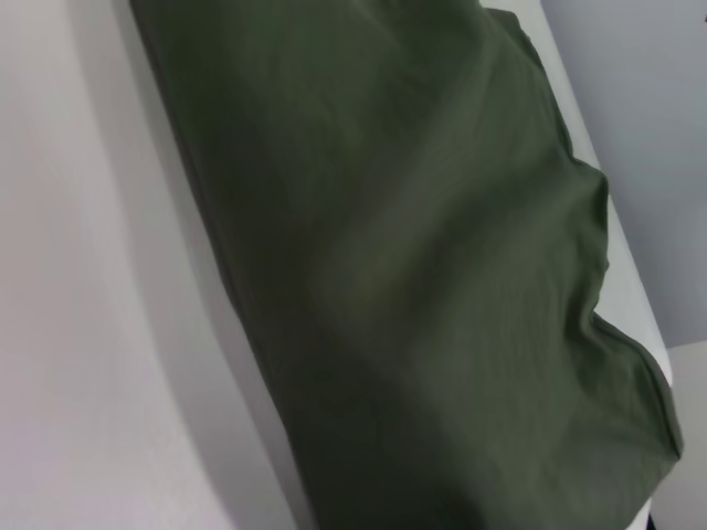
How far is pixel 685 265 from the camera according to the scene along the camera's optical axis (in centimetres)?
71.3

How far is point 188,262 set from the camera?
0.18 m

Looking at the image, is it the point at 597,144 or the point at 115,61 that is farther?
the point at 597,144

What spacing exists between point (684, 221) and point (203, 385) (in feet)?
2.17

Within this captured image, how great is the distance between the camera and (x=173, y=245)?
177 mm

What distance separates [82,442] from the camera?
14.2 cm

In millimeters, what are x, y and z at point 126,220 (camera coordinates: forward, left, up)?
(167, 54, 12)

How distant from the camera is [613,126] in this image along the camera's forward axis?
71.7 cm

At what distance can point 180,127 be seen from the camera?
0.19 metres

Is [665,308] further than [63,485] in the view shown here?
Yes

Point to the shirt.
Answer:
(398, 277)

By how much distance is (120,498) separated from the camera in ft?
0.48

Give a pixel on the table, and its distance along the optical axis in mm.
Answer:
[90, 332], 150 mm

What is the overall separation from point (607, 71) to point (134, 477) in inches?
27.14

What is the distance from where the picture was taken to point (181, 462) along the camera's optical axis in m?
0.16

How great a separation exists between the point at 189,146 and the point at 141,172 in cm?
2.1

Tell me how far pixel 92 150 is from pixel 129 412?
0.209ft

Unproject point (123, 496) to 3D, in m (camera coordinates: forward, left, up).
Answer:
(0.146, 0.048, -0.049)
